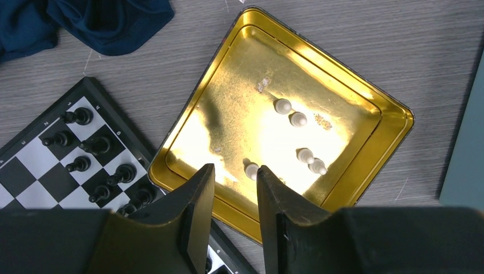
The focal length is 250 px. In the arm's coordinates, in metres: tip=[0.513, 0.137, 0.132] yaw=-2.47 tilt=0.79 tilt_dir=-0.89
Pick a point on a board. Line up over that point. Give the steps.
Board: pixel (39, 185)
Where the gripper would land: (237, 148)
Offset right in the image: about -0.203 m
Offset up in the image: about -0.038 m
Image right, in the arm's axes = (cos(yaw), sin(yaw)) = (cos(-2.47), sin(-2.47)) = (-0.783, -0.622)
Image up, in the arm's axes = (-sin(yaw), cos(yaw)) = (0.622, -0.783)
Move = offset right * image right + offset up * image up = -0.203 * (-0.783, -0.622) + (-0.038) * (0.622, -0.783) = (0.135, 0.156) m
Target = tip + move = (0.513, 0.137) + (0.135, 0.156) = (0.648, 0.293) m
Length of the move = sqrt(0.135^2 + 0.156^2) = 0.206 m
Lined up before moving (within 0.02 m)? 0.206 >= 0.02, so no
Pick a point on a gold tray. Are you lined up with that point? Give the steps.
Gold tray: pixel (230, 132)
Where the gripper would land: (237, 148)
Offset right in the image: about -0.006 m
Offset up in the image: about 0.016 m
Image right, in the arm's axes = (cos(yaw), sin(yaw)) = (cos(-2.47), sin(-2.47)) = (-0.783, -0.622)
Image up, in the arm's axes = (-sin(yaw), cos(yaw)) = (0.622, -0.783)
Move = offset right * image right + offset up * image up = -0.006 * (-0.783, -0.622) + 0.016 * (0.622, -0.783) = (0.015, -0.009) m
Target = tip + move = (0.513, 0.137) + (0.015, -0.009) = (0.528, 0.128) m
Length of the move = sqrt(0.015^2 + (-0.009)^2) = 0.017 m
Lined up (within 0.02 m)? 0.017 < 0.02, so yes
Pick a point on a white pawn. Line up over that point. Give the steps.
White pawn: pixel (317, 166)
Where the gripper would land: (237, 148)
Offset right in the image: about 0.080 m
Offset up in the image: about -0.017 m
Image right, in the arm's axes = (cos(yaw), sin(yaw)) = (cos(-2.47), sin(-2.47)) = (-0.783, -0.622)
Image up, in the arm's axes = (-sin(yaw), cos(yaw)) = (0.622, -0.783)
Move = offset right * image right + offset up * image up = 0.080 * (-0.783, -0.622) + (-0.017) * (0.622, -0.783) = (-0.073, -0.036) m
Target = tip + move = (0.513, 0.137) + (-0.073, -0.036) = (0.440, 0.101) m
Length of the move = sqrt((-0.073)^2 + (-0.036)^2) = 0.081 m
Lined up before moving (within 0.02 m)? 0.081 >= 0.02, so no
